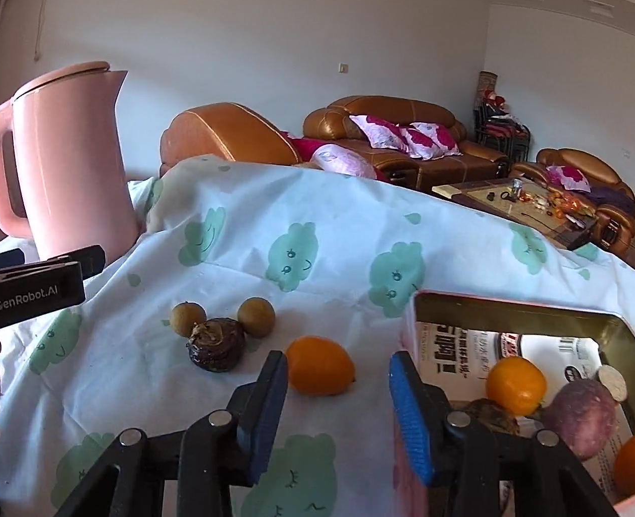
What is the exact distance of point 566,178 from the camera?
7.807 ft

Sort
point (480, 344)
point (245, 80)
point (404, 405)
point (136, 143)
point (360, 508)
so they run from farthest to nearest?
1. point (245, 80)
2. point (136, 143)
3. point (480, 344)
4. point (360, 508)
5. point (404, 405)

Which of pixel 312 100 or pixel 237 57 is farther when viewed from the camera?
pixel 312 100

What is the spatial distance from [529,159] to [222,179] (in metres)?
4.423

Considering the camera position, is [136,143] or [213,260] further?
[136,143]

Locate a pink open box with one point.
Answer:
(524,308)

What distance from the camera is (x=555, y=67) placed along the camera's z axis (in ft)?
8.327

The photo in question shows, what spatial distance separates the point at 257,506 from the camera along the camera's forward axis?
0.108 meters

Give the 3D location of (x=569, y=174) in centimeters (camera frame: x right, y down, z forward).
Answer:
(266.1, -96.3, 239.9)

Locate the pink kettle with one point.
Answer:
(65, 164)

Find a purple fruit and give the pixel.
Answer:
[580,416]

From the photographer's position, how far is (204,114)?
45.12 inches

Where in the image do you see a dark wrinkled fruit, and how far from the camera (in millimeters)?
[216, 343], 174 millimeters

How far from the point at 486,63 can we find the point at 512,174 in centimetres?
201.9

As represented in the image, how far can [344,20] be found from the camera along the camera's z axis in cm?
217.9

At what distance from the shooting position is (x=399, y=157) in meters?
2.044

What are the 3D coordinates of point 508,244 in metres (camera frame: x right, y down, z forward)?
(0.162, -0.014, 0.228)

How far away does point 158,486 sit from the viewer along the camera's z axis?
2.21 inches

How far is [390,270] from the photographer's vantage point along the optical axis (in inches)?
9.58

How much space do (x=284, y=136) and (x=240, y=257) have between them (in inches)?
39.92

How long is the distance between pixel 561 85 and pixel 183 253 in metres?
4.569
